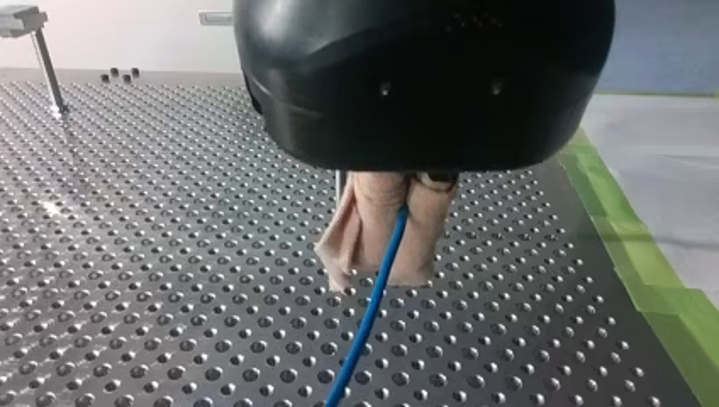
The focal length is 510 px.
Operator: How far into the scene is the spot at pixel (x=511, y=324), counting from the camera? A rough figure will do.
Robot: Approximately 32 centimetres
Operator: What distance is the spot at pixel (x=200, y=302) from the camera at? A rough figure will do.
Robot: Approximately 33 centimetres
Operator: Check whether the spot at pixel (x=463, y=307) lies at a greater depth than the spot at pixel (x=146, y=224).
Robot: No
Operator: In this picture, how far from the camera is the spot at pixel (x=195, y=258)? A rough figure will do.
Robot: Approximately 37 centimetres
